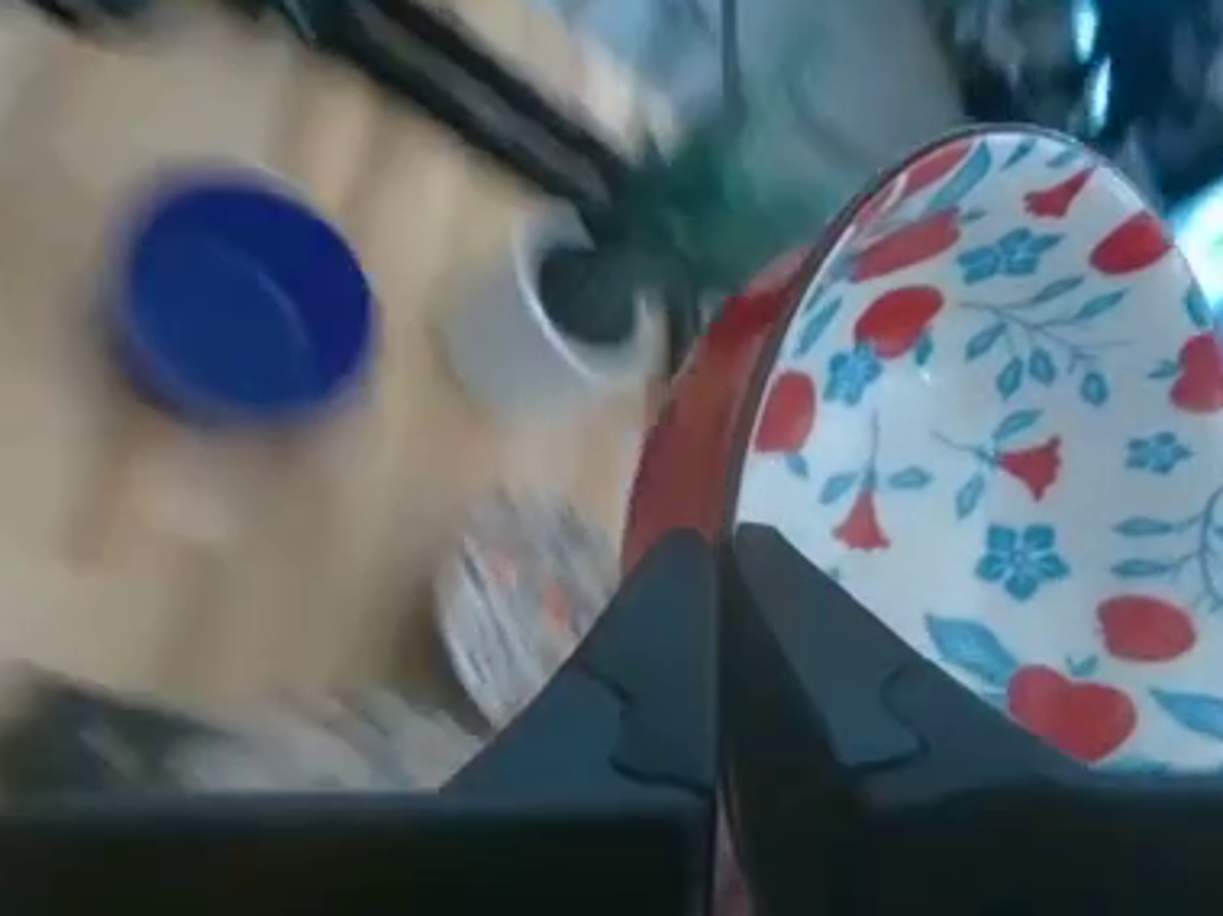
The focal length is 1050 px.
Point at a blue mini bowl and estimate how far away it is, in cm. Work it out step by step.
Position in the image: (243, 311)
Endpoints: (117, 296), (369, 296)
Span in the image = 369 - 117 = 252 px
Real span ≈ 10.9 cm
Depth = focal length * real span / span in the image = 1050 * 10.9 / 252 = 45.4 cm
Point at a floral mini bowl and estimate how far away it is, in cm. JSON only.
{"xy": [953, 404], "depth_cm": 18.9}
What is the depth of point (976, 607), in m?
0.19
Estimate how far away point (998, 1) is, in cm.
429.9
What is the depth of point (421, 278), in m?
0.59
